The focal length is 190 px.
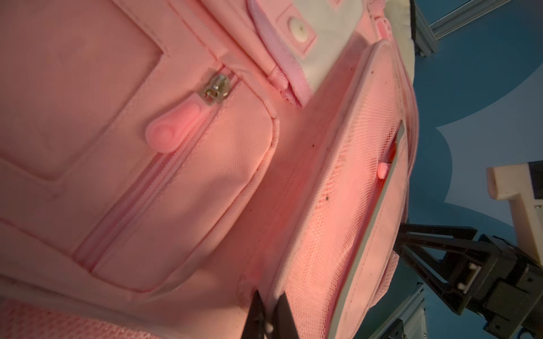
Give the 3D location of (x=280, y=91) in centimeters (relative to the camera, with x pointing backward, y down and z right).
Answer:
(-10.8, -4.6, 0.7)

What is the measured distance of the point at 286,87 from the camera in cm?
10.7

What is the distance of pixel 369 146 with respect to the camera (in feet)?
0.452

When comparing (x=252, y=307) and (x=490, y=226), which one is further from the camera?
(x=490, y=226)

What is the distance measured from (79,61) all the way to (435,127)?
0.710m

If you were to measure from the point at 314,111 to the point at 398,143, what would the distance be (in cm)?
11.2

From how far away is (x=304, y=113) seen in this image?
0.380ft

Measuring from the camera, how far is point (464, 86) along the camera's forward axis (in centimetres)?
48.7

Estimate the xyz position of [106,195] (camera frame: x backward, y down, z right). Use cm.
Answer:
(-7.2, 0.6, -6.2)

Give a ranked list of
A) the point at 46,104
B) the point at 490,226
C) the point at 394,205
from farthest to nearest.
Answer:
the point at 490,226 → the point at 394,205 → the point at 46,104

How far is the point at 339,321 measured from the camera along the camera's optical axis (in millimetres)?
144

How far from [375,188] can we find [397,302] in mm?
489

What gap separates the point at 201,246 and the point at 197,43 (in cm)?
8.7

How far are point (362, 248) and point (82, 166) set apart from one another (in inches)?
6.98

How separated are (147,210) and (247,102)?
2.45 inches

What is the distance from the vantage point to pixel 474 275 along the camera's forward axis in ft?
0.564

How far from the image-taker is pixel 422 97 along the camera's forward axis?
21.47 inches

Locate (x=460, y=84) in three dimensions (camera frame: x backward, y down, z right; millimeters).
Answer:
(-492, -228, 499)

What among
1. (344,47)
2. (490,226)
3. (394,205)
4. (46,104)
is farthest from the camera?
(490,226)

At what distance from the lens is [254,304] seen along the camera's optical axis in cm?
8.0

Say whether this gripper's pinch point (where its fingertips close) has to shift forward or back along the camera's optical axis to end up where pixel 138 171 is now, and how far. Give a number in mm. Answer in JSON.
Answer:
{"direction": "back", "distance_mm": 20}

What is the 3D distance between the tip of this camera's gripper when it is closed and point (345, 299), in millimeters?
81

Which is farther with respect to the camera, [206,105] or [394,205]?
[394,205]

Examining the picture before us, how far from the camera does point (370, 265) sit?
0.170 meters

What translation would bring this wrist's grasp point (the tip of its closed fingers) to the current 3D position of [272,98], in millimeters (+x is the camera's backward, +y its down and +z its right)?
(-11, -92, 2)

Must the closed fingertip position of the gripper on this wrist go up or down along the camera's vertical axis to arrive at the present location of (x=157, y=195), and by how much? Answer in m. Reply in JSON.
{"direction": "up", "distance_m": 0.043}

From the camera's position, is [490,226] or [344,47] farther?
[490,226]
